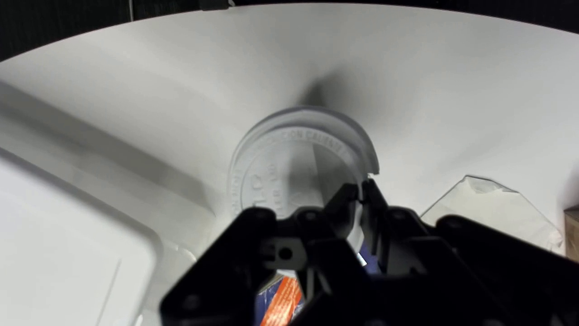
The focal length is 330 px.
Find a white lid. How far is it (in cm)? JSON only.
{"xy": [282, 174], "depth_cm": 19.5}
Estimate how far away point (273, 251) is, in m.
0.107
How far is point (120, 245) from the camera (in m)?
0.233
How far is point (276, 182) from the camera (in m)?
0.196
